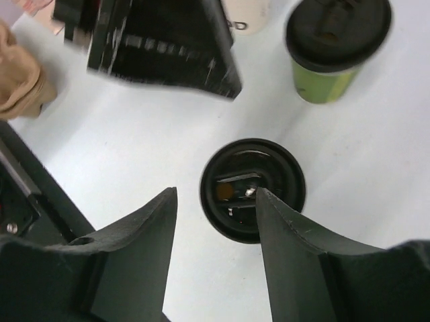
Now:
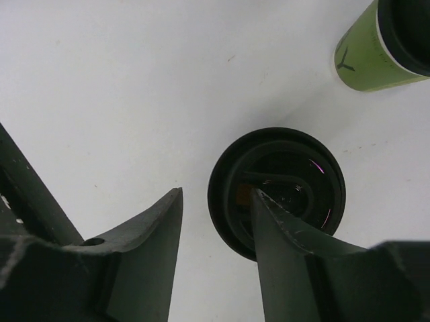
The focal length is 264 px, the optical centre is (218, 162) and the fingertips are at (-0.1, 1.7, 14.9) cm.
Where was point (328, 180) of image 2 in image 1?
[278, 164]
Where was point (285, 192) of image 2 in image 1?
[251, 181]
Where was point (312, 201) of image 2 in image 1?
[271, 183]
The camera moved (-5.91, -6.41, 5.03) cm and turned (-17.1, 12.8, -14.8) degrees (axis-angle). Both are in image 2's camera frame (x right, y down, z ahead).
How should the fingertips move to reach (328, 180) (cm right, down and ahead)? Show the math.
Same point in image 1: (278, 164)
Lens distortion: small
Without the rotation = (278, 164) rotated by (17.1, -12.8, 14.8) degrees = (227, 93)
Shift in x = 227 - 328 = -101 px
Pixels from centre = 227 - 218 = 9 px
Depth = (focal length * move right - pixels from centre * move ahead) / shift = (264 * (-5.91) - 9 * 5.03) / (-101) = (-1560.24 - 45.27) / (-101) = -1605.51 / (-101) = 15.9 cm
Right of the camera = (x - centre x) * depth / focal length = (328 - 218) * 15.9 / 264 = 6.6 cm
Down from the camera = (y - centre y) * depth / focal length = (180 - 162) * 15.9 / 264 = 1.1 cm
From the fingertips = (right, down, depth) - fingertips = (6.6, 1.1, 15.9) - (-0.1, 1.7, 14.9) = (6.7, -0.6, 1.0) cm
If I closed now, would that point be between the fingertips? no
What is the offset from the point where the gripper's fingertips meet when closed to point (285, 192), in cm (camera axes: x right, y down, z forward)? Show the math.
Same point in image 1: (251, 181)
Lens distortion: small
Without the rotation = (251, 181) rotated by (17.1, -12.8, 14.8) degrees = (196, 102)
Shift in y = 102 - 192 = -90 px
Pixels from centre = 102 - 162 = -60 px
Depth = (focal length * move down - pixels from centre * move ahead) / shift = (264 * (-6.41) - (-60) * 5.03) / (-90) = (-1692.24 - (-301.8)) / (-90) = -1390.44 / (-90) = 15.4 cm
Right of the camera = (x - centre x) * depth / focal length = (285 - 218) * 15.4 / 264 = 3.9 cm
Down from the camera = (y - centre y) * depth / focal length = (192 - 162) * 15.4 / 264 = 1.8 cm
From the fingertips = (right, down, depth) - fingertips = (3.9, 1.8, 15.4) - (-0.1, 1.7, 14.9) = (4.0, 0.1, 0.5) cm
If I closed now, would that point be between the fingertips? maybe
